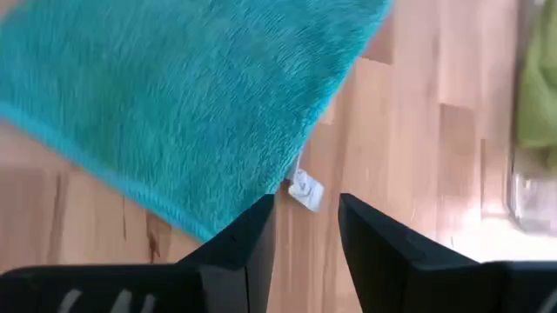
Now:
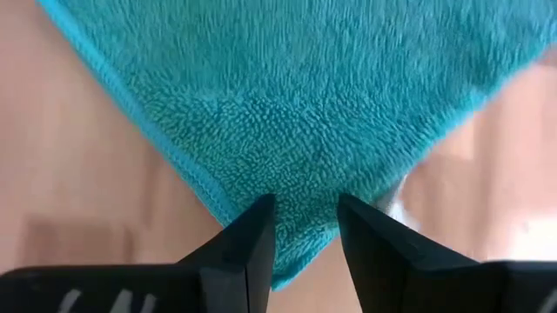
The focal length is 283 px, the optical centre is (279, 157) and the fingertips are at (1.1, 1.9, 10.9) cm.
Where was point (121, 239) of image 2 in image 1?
[52, 181]
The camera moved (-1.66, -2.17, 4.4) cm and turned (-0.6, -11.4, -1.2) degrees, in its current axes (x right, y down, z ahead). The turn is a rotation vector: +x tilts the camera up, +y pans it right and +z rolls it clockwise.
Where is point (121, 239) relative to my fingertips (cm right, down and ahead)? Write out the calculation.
In image 1: (52, 181)
Lens distortion: small
Without the rotation = (52, 181) rotated by (0.6, 11.4, 1.2) degrees = (132, 172)
Disparity in y = 172 - 239 = -67 px
Pixels from centre = 172 - 157 = 15 px
Depth = (focal length * move down - pixels from centre * move ahead) / disparity = (283 * (-2.17) - 15 * 4.4) / (-67) = (-614.11 - 66) / (-67) = -680.11 / (-67) = 10.2 cm
Right of the camera = (x - centre x) * depth / focal length = (121 - 279) * 10.2 / 283 = -5.7 cm
Down from the camera = (y - centre y) * depth / focal length = (239 - 157) * 10.2 / 283 = 3.0 cm
Offset = (right, down, depth) - fingertips = (-5.7, 3.0, 10.2) - (1.1, 1.9, 10.9) = (-6.8, 1.1, -0.7) cm
If I closed now, would that point be between the fingertips? no
